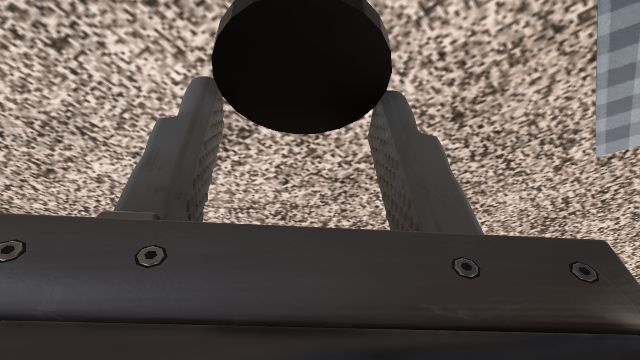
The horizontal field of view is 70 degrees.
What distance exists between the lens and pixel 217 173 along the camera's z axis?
23.22 inches

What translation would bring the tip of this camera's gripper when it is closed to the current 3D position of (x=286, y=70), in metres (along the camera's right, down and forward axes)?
(-0.003, -0.009, -0.021)

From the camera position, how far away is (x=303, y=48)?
0.134 metres

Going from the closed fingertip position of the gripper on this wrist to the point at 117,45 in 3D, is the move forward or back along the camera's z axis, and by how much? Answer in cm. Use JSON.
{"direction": "forward", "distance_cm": 26.5}

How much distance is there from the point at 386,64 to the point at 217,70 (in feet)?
0.171

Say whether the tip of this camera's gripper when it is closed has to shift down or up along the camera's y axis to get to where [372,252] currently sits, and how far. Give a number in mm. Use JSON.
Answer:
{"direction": "down", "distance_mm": 37}

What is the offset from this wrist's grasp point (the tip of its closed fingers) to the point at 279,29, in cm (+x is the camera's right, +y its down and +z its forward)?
(-0.4, -1.7, -3.3)

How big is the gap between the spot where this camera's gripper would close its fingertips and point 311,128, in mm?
8

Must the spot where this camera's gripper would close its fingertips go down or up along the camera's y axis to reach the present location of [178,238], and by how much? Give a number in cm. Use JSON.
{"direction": "down", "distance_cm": 3.5}

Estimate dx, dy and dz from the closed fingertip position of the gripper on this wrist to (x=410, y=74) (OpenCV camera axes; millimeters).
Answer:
(99, -81, 298)

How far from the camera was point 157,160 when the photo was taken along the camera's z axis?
0.365 ft

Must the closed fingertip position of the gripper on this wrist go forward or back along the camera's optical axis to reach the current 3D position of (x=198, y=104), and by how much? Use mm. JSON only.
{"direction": "back", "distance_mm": 26}

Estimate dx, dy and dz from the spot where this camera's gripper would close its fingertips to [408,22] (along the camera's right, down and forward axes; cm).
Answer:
(8.7, -11.7, 24.8)

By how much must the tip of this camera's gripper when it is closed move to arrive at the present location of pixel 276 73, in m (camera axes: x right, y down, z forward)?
(-0.006, -0.008, -0.020)

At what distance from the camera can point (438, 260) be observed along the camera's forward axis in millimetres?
76

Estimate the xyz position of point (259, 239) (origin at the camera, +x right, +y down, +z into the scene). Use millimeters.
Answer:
(-10, 10, 75)

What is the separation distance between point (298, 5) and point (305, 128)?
0.161 ft

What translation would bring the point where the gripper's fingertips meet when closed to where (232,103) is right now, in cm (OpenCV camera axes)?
(-2.2, 0.0, -1.0)

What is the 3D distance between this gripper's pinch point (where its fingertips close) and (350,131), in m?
0.369
